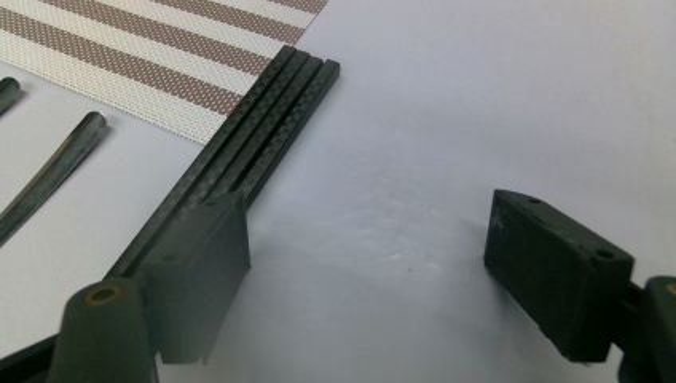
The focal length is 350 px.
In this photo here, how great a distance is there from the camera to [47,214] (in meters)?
0.111

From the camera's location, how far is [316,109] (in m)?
0.131

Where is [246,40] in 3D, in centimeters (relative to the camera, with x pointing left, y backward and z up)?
(3.9, -15.0, 6.5)

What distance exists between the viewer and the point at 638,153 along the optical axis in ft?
0.395

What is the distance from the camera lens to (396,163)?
0.390 ft

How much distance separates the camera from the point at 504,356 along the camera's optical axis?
9.0cm

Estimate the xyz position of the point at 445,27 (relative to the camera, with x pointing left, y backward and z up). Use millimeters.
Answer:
(-48, -153, 72)

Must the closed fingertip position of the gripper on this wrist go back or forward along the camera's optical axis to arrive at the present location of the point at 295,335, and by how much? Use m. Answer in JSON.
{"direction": "back", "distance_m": 0.019}

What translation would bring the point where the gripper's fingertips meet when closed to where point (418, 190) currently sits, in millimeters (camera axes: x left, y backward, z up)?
(-18, -2, 6)

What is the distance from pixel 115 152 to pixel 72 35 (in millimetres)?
74

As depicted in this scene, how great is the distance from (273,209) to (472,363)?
0.233 ft

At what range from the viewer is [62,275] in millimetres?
101

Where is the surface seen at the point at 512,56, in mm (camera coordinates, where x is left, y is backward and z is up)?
(-73, -144, 56)

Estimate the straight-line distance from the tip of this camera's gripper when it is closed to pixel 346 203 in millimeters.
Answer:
6

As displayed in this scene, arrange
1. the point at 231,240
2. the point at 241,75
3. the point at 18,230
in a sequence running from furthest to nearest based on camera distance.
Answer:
the point at 241,75, the point at 18,230, the point at 231,240

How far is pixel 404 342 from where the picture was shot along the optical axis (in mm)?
92

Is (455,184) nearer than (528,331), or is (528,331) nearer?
(528,331)

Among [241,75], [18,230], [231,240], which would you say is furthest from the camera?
[241,75]

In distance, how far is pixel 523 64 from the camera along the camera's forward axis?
14.2cm

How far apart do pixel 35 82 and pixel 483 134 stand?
17.7cm

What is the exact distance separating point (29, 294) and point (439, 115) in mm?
142

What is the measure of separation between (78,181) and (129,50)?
2.56 inches

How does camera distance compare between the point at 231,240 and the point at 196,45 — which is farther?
the point at 196,45

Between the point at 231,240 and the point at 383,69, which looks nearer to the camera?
the point at 231,240

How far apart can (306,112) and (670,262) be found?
122 millimetres

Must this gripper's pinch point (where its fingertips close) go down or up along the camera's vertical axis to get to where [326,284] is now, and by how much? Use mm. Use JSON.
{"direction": "down", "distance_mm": 21}

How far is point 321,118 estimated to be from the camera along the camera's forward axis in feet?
0.422
